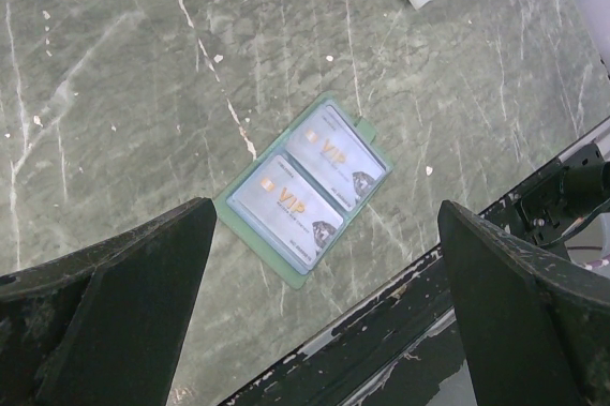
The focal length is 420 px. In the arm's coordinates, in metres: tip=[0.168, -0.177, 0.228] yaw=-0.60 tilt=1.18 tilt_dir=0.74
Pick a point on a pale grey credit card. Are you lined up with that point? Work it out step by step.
Pale grey credit card: at (325, 145)
Where the gripper would land, going straight down: (213, 240)
Gap right in the picture ≈ 0.092 m
Gap up in the picture ≈ 0.088 m
Picture right, in the arm's axes = (cos(yaw), sin(yaw)) = (cos(-0.60), sin(-0.60)) = (0.825, -0.565)
Picture up, in the arm's axes = (-sin(yaw), cos(yaw)) = (0.565, 0.825)
Move = gap right * picture right + gap up * picture up = 0.092 * (0.825, -0.565) + 0.088 * (0.565, 0.825) = (0.126, 0.021) m
Goal = tip + move = (0.168, -0.177) + (0.126, 0.021) = (0.294, -0.156) m
Distance to move = sqrt(0.126^2 + 0.021^2) = 0.128 m
Lined up (within 0.02 m)? 0.128 >= 0.02, so no
